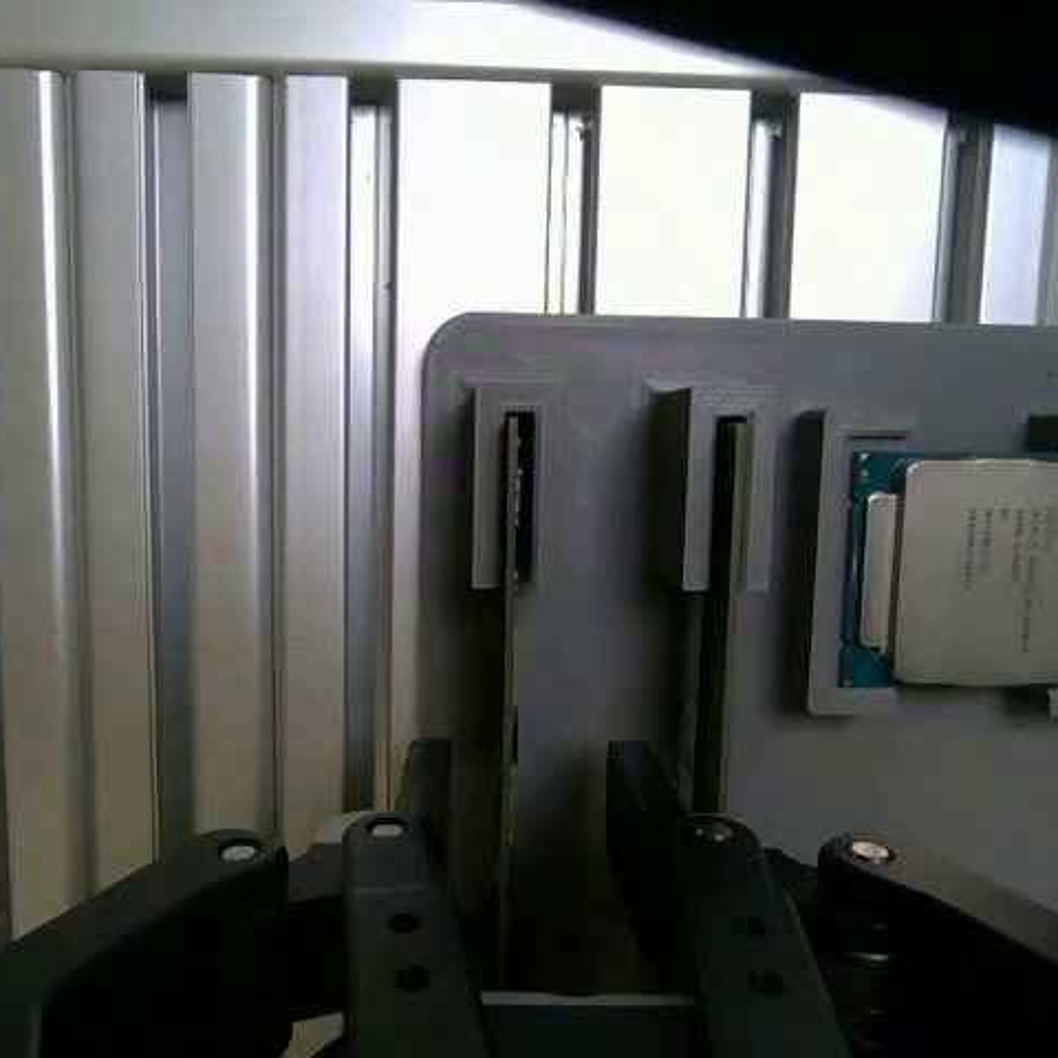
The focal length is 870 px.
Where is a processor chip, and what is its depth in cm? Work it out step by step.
Position in the image: (997, 538)
Endpoints: (991, 684), (1002, 459)
Size in the image = √((1002 - 991)² + (684 - 459)²) = 225 px
Physical size ≈ 4.2 cm
Depth = focal length · physical size / size in the image = 870 · 4.2 / 225 = 16.2 cm
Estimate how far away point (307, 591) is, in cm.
17.9
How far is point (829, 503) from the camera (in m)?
0.161
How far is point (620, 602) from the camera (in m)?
0.172
